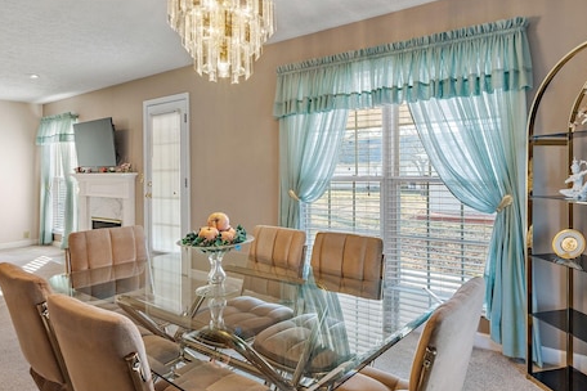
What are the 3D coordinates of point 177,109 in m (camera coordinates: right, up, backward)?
(-1.38, 1.03, -5.18)

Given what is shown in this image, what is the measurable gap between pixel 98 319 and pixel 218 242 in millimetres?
1068

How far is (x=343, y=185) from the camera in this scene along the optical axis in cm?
367

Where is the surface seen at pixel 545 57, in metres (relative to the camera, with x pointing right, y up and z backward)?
(1.66, 0.91, -2.57)

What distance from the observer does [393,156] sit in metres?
3.35

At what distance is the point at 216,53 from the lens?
2161 mm

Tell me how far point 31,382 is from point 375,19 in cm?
353

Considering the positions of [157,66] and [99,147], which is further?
[99,147]

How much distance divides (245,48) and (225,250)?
1041 millimetres

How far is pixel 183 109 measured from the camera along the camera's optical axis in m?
5.07

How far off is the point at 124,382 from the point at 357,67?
295cm

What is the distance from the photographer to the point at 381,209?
3422 mm

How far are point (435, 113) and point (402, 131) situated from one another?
351 mm

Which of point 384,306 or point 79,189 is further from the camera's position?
point 79,189

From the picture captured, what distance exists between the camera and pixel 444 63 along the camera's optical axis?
9.56 feet

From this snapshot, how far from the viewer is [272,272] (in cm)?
268

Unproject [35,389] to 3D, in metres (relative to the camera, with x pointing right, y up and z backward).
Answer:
(-1.53, -1.16, -2.64)

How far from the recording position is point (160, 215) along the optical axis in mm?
5527

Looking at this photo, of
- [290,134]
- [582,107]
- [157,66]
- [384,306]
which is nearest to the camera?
[384,306]

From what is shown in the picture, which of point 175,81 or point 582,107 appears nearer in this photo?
point 582,107

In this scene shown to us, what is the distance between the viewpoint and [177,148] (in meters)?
5.26

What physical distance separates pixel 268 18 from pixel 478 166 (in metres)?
1.70

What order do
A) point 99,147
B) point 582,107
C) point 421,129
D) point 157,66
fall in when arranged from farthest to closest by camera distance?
point 99,147 > point 157,66 > point 421,129 > point 582,107
